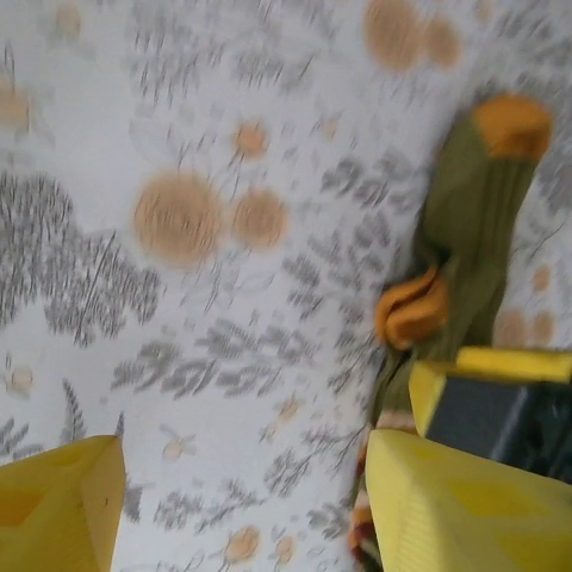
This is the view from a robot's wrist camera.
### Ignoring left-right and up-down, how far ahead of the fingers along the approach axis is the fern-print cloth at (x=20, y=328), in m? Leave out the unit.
0.084

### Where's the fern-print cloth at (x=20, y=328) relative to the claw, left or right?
left

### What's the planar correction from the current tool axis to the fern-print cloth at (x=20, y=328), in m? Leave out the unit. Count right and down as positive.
-0.086, 0.021

